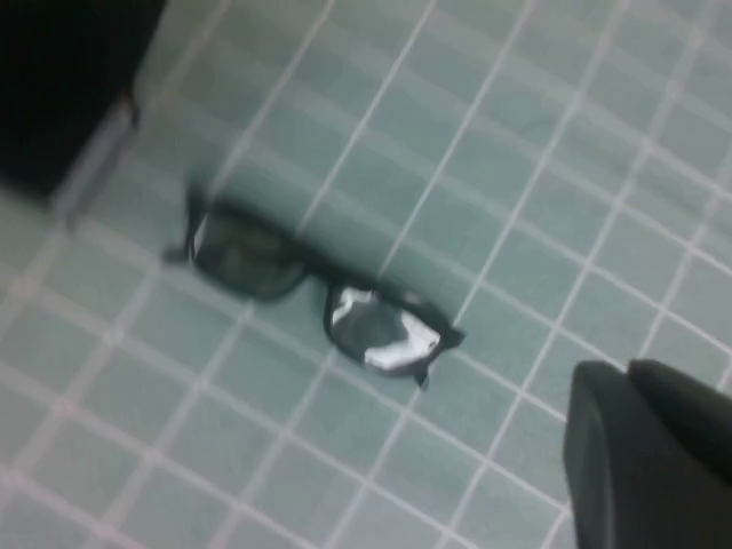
From the viewpoint of this photo, the surface at (593, 113) is 16 inches away.
The distance between the camera and the surface at (496, 119) comes out to 15 inches.
The surface at (154, 244) is at a depth of 14 inches.
